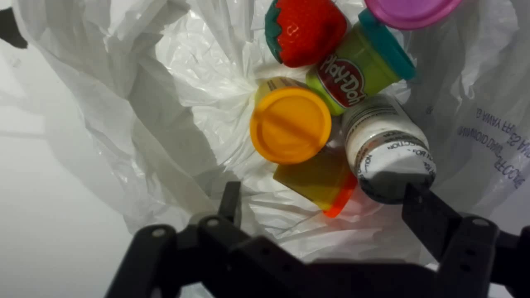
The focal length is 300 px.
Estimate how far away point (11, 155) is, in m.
0.311
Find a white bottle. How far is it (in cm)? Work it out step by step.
Pixel: (389, 153)
Edges: (351, 170), (420, 129)
Size in the image = sqrt((420 - 351)**2 + (170 - 129)**2) = 80 px
True size ~ 4.3 cm
Distance from the camera = focal length * true size / size in the image = 300 * 4.3 / 80 = 16.1 cm
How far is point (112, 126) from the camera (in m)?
0.195
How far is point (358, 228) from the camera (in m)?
0.224
